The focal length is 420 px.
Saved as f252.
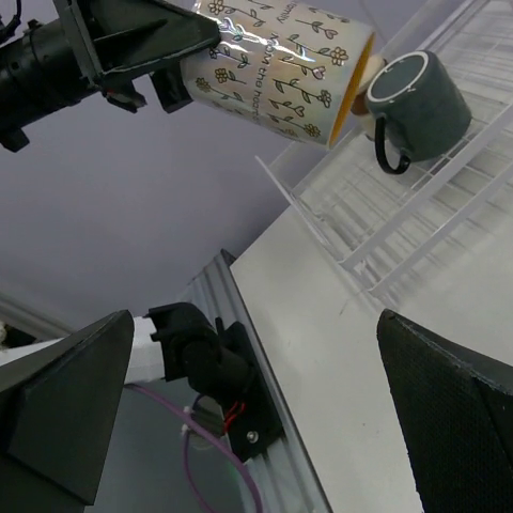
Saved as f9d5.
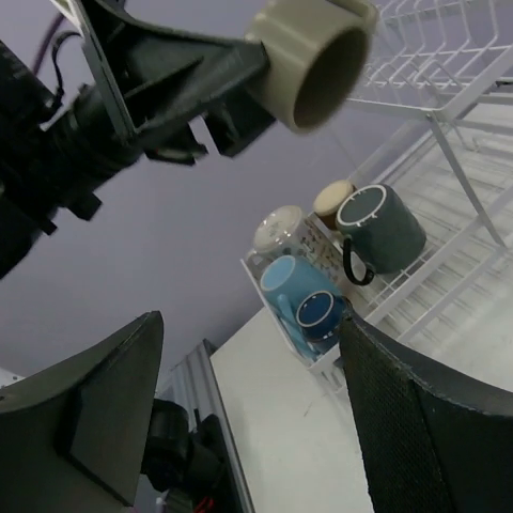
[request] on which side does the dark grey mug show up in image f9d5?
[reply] Right.
